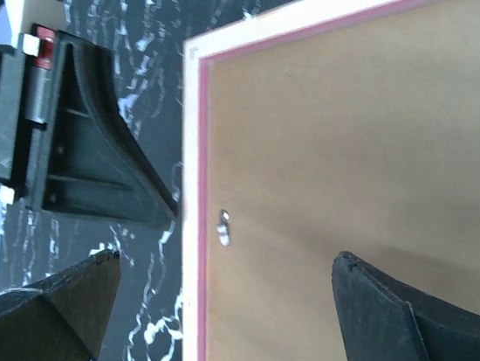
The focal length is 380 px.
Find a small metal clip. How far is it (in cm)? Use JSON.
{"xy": [222, 227], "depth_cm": 25.4}
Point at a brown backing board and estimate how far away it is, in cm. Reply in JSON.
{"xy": [409, 152], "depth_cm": 17.9}
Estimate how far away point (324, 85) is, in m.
0.205
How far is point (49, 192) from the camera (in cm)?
22.3
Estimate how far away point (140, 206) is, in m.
0.242
